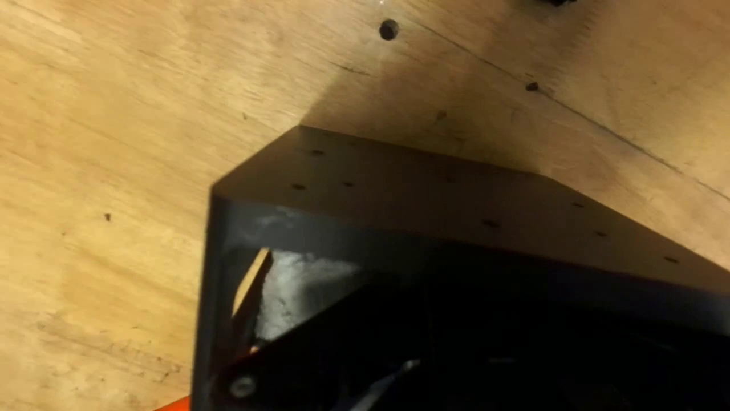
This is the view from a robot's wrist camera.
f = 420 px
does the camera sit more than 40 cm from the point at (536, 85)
no
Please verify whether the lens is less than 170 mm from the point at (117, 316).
no
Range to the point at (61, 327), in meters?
about 0.250 m
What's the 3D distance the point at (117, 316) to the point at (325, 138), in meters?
about 0.171 m
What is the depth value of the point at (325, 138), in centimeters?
about 19.2 cm
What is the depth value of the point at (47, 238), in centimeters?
about 23.4 cm
